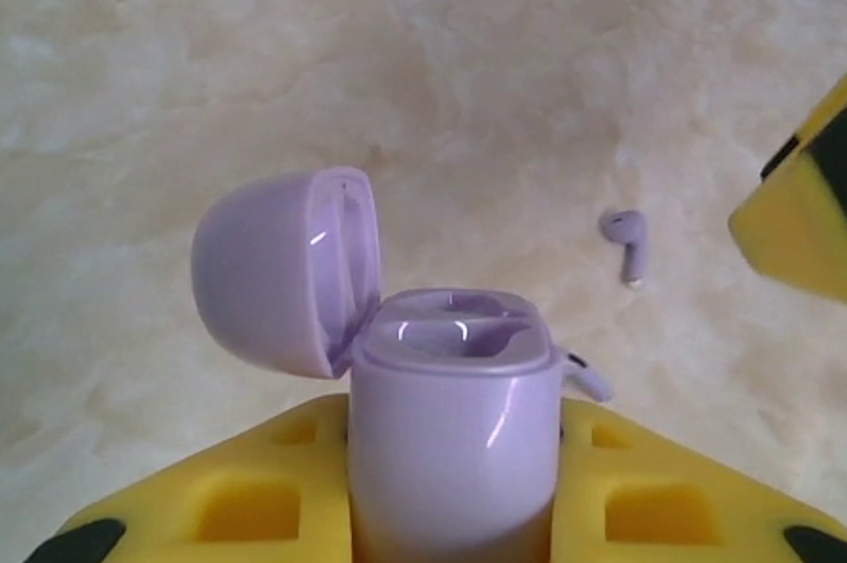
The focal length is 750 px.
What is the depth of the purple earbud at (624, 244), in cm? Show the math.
Actual size ≈ 3.0 cm
Edge pixels: (621, 213), (629, 286)
Apparent size = √((629 - 621)² + (286 - 213)²) = 73 px
Distance from the camera = focal length · actual size / apparent size = 750 · 3.0 / 73 = 30.8 cm
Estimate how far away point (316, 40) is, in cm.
33.1
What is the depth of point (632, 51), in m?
0.390
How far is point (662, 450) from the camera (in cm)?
8.0
